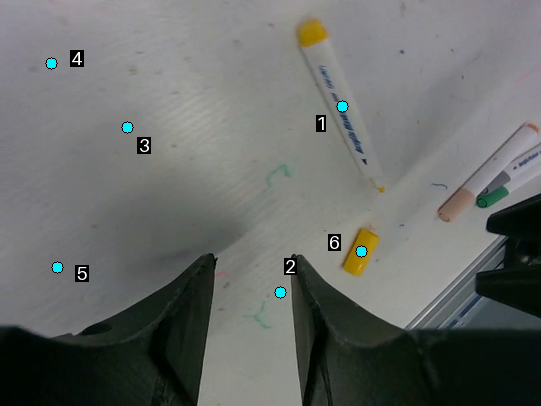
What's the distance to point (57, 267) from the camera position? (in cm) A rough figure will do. 13
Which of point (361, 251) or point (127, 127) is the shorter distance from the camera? point (127, 127)
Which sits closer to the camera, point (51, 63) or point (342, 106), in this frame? point (51, 63)
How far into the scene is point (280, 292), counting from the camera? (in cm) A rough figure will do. 20
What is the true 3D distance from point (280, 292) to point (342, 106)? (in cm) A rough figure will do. 11
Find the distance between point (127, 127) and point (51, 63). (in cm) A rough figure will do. 3
